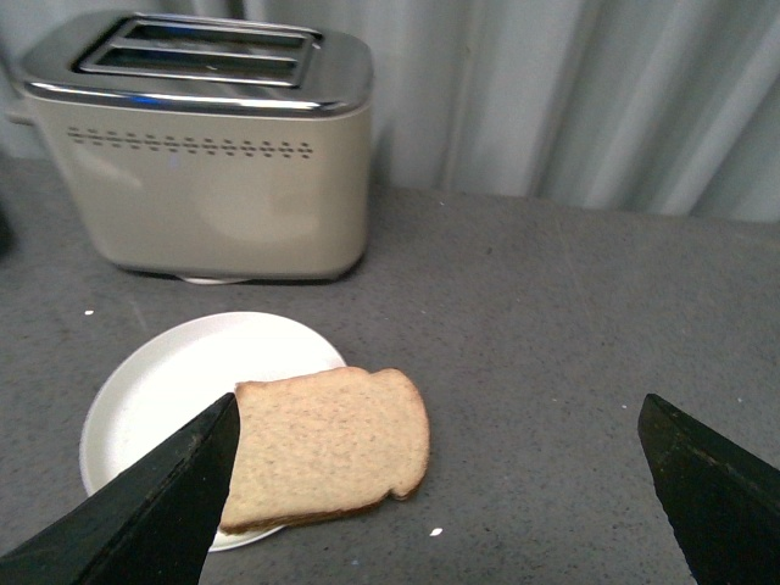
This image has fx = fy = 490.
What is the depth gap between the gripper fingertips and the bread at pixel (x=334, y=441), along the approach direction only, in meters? The bread at pixel (x=334, y=441): 0.155 meters.
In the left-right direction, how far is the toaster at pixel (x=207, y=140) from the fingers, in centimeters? Looks like 13.9 centimeters to the left.
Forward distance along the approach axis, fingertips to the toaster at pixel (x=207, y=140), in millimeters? Approx. 278 millimeters.
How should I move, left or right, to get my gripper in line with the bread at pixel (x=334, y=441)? My answer: left.
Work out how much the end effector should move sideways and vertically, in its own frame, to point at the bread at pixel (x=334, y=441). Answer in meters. Shift 0.046 meters to the left and 0.174 meters down.
